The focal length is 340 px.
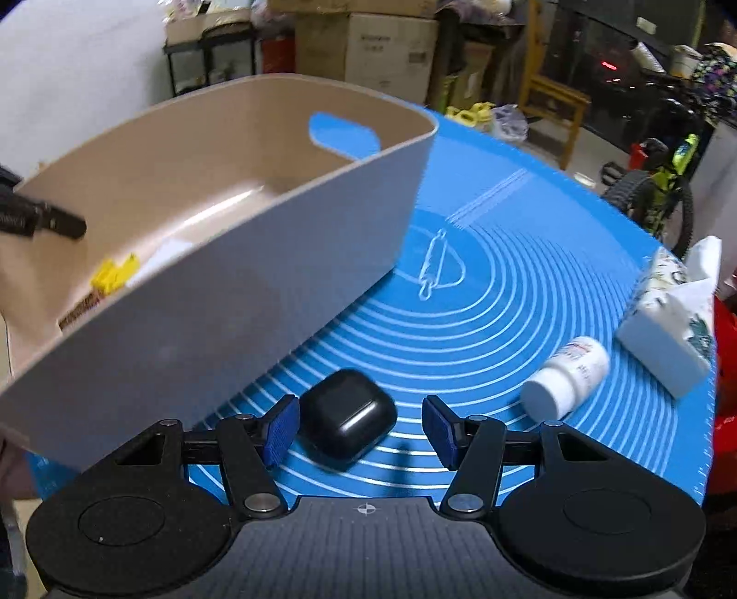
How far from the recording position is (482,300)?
0.253 m

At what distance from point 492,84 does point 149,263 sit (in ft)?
5.923

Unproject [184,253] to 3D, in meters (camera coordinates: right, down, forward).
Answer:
(-0.056, -0.022, 0.094)

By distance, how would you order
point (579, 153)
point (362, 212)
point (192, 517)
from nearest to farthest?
point (192, 517)
point (362, 212)
point (579, 153)

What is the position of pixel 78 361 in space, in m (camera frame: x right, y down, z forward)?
(-0.091, 0.012, 0.080)

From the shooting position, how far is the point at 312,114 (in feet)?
0.821

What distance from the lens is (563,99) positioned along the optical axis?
49.26 inches

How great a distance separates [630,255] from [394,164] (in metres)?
0.350

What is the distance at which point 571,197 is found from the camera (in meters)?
0.382

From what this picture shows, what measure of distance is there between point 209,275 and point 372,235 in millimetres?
104

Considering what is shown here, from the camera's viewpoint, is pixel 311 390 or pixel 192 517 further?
pixel 311 390

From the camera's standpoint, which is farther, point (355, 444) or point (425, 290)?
point (425, 290)

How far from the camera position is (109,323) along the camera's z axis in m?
0.084

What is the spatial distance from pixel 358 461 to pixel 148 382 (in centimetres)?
11.4

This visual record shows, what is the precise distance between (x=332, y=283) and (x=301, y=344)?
0.172 ft

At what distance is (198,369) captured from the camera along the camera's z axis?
5.43 inches

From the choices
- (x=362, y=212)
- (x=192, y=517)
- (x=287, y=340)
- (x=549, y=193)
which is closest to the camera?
(x=192, y=517)

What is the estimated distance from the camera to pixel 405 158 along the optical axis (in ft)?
0.516

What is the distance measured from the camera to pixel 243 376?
17.5 cm

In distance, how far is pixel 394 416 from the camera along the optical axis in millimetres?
176

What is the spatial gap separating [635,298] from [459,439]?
0.264 m

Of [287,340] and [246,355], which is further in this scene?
[287,340]

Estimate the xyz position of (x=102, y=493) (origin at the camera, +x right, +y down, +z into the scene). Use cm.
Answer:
(-5.3, 3.4, 4.8)
